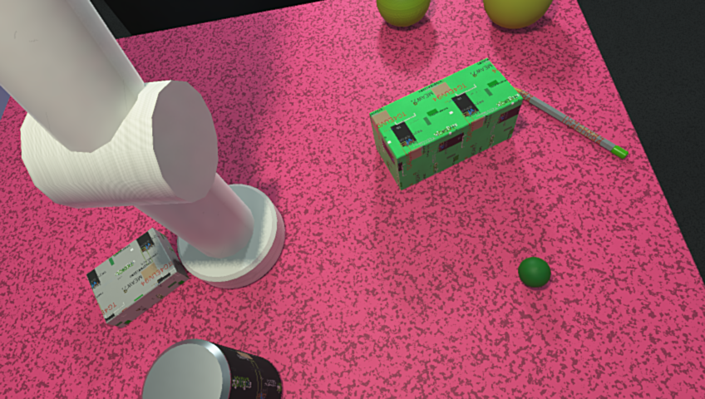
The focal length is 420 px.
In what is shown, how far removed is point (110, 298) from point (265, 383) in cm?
20.2

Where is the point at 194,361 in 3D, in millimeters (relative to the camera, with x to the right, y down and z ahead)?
(-111, 114, 293)

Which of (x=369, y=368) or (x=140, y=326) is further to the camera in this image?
(x=140, y=326)

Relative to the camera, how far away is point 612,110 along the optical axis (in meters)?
0.46

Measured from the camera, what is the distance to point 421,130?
1.349 feet

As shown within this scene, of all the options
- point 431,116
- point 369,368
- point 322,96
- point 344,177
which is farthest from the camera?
point 322,96

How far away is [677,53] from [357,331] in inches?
67.04

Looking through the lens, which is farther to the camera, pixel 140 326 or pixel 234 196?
pixel 140 326

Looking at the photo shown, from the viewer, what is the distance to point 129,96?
253 millimetres

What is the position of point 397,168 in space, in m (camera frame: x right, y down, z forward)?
(0.046, -0.031, 0.419)

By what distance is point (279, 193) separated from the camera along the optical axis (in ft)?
1.59

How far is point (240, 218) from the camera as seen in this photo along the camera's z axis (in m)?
0.40

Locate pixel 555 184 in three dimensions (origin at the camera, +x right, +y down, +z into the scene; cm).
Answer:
(21.3, -1.6, 43.6)

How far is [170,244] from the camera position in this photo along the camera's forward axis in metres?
0.48

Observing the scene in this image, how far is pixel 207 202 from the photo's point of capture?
34.6cm

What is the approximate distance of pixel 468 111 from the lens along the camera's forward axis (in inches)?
16.20

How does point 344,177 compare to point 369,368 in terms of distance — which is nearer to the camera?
point 369,368

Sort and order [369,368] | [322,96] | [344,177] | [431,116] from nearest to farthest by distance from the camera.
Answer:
1. [369,368]
2. [431,116]
3. [344,177]
4. [322,96]

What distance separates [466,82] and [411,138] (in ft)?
0.28

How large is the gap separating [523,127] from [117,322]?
48.5 centimetres

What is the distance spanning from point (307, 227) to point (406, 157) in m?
0.14

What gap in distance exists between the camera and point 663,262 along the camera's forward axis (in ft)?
1.26

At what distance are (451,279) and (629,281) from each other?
0.523 ft
